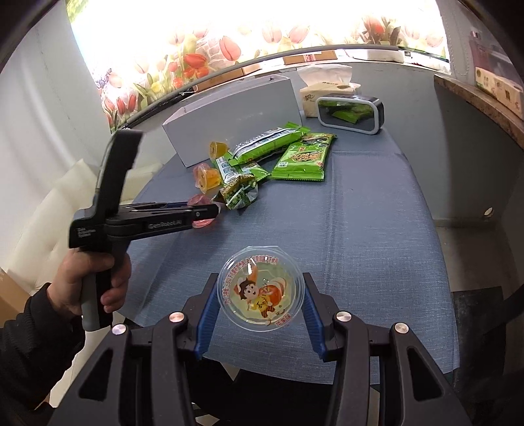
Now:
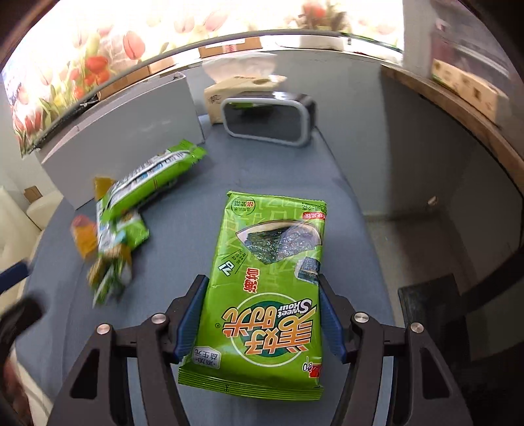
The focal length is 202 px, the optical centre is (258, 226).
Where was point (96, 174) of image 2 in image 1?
[213, 140]
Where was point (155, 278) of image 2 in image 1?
[275, 198]
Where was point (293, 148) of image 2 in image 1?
[369, 135]
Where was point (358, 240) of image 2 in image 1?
[411, 186]
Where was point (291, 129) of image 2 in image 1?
[367, 122]
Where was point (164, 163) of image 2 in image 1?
[279, 133]
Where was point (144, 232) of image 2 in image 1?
[266, 173]
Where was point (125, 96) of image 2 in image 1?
[229, 89]
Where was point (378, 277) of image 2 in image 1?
[425, 207]
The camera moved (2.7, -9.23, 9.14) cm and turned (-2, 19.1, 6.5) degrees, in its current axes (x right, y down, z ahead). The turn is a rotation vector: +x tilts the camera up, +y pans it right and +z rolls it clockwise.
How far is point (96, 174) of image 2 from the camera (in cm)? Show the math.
In image 1: (213, 140)
Lens distortion: too large to triangulate
Depth by eye: about 24.8 cm
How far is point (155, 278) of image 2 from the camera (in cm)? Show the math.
In image 1: (275, 198)
Lens distortion: too large to triangulate
Depth by eye: about 16.7 cm
